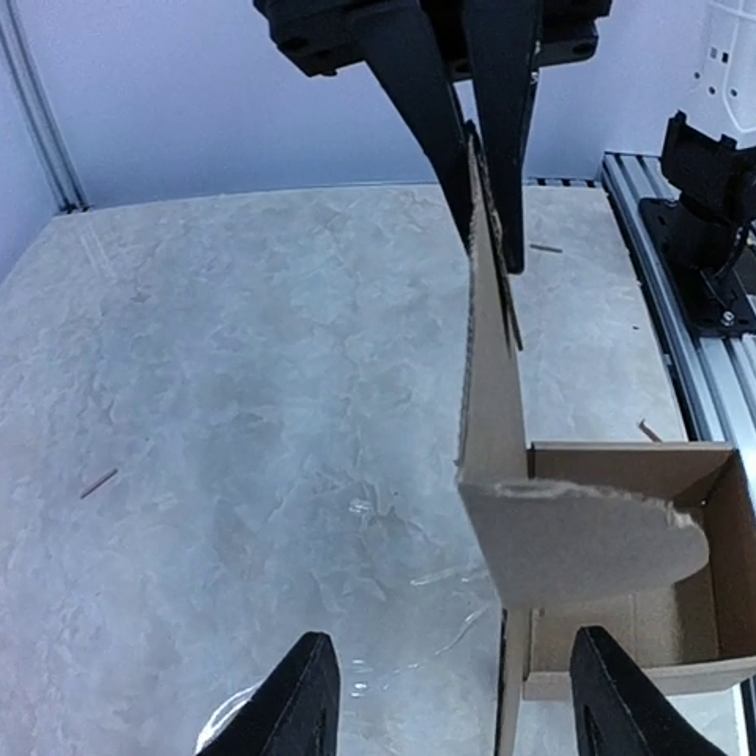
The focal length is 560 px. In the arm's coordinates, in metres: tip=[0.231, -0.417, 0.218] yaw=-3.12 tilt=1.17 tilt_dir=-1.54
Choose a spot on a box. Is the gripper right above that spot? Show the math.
Box: pixel (630, 539)
Going straight down, the gripper lands at: (464, 735)
Offset right in the picture ≈ 0.028 m
Offset up in the picture ≈ 0.010 m
Picture right, in the arm's axes = (cos(yaw), sin(yaw)) = (cos(-3.12), sin(-3.12)) = (-1.000, -0.022)
Picture up, in the arm's axes = (-sin(yaw), cos(yaw)) = (0.022, -1.000)
Move = offset right × picture right + offset up × picture up = 0.028 × (-1.000, -0.022) + 0.010 × (0.022, -1.000) = (-0.028, -0.011) m
Goal = tip + move = (0.231, -0.417) + (-0.028, -0.011) = (0.203, -0.428) m
Length of the move = √((-0.028)² + (-0.011)²) = 0.030 m
Lined up (within 0.02 m)? 0.030 ≥ 0.02, so no
